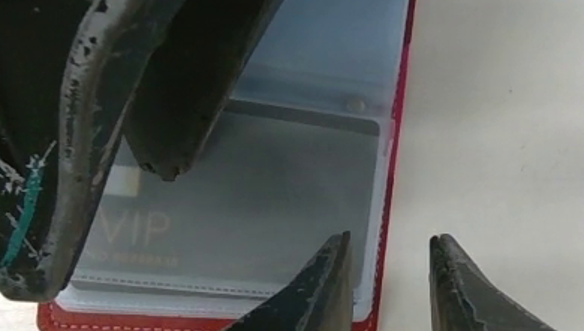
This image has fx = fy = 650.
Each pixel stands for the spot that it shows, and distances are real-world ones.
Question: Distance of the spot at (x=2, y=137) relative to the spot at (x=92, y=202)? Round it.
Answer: 0.02 metres

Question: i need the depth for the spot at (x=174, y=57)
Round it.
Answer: 0.16 metres

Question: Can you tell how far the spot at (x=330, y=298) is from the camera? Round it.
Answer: 0.10 metres

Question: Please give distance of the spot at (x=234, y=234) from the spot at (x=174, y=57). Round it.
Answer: 0.06 metres

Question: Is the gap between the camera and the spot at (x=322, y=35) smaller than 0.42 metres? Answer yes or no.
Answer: yes

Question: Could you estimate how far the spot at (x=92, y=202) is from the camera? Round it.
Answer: 0.12 metres

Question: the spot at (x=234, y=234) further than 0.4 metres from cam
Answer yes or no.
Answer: no

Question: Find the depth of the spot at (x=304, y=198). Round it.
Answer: 0.20 metres

